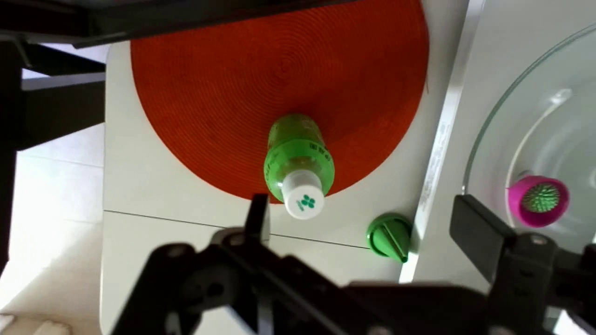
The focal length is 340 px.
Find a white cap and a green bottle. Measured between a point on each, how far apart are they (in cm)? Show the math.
White cap: at (303, 194), depth ≈ 26.2 cm
Green bottle: at (299, 170), depth ≈ 28.6 cm
Difference across the image ≈ 1.9 cm
Depth difference = 28.6 − 26.2 = 2.4 cm
Distance = √(difference across the image² + depth difference²) = √(1.9² + 2.4²) = 3.1 cm
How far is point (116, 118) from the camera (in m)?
0.441
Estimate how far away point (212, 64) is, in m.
0.423
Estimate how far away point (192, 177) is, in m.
0.472
